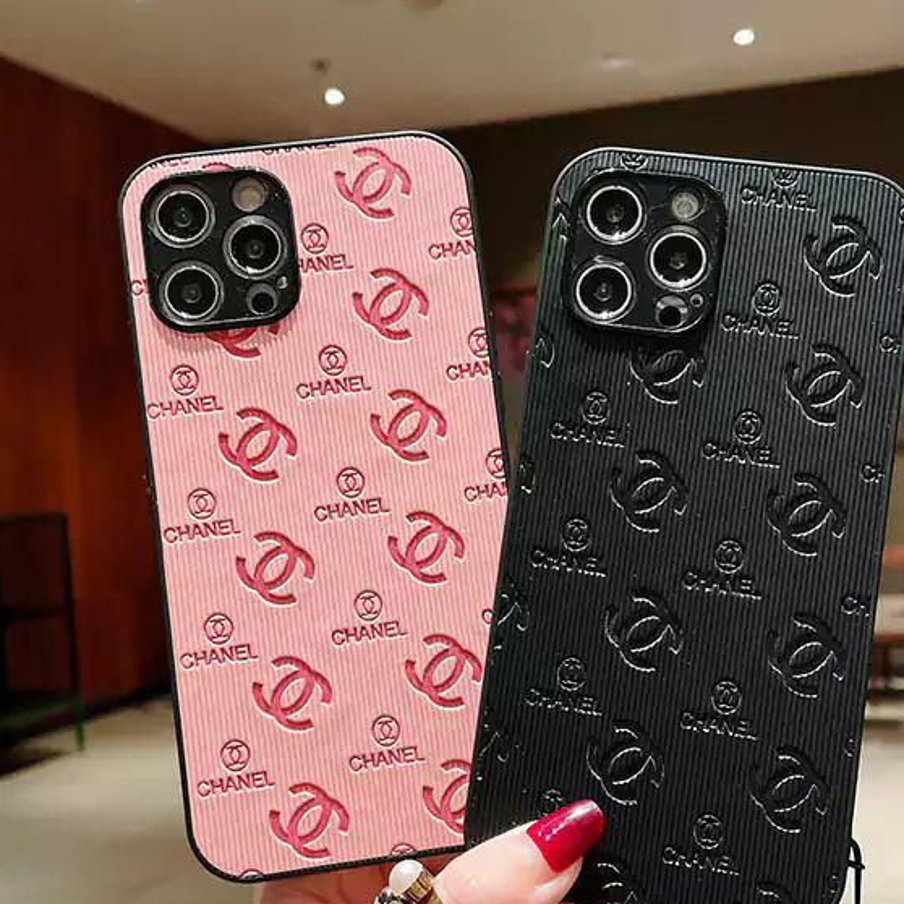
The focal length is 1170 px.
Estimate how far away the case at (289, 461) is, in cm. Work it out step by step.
Edge pixels: (284, 145), (364, 864)
True size ≈ 16.4 cm
Size in pixels = √((364 − 284)² + (864 − 145)²) = 723 px
Depth = focal length × true size ÷ size in pixels = 1170 × 16.4 ÷ 723 = 26.5 cm
